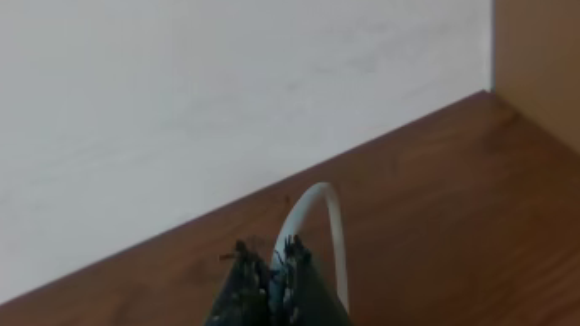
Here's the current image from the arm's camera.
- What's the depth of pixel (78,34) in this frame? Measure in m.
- 0.503 m
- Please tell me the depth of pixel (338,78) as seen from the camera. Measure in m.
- 0.655 m
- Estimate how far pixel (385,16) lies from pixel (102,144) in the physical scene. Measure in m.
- 0.351 m
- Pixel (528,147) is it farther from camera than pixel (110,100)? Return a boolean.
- true
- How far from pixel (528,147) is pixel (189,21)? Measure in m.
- 0.430 m
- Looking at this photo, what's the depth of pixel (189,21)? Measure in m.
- 0.539 m
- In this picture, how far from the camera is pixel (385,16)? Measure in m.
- 0.631 m
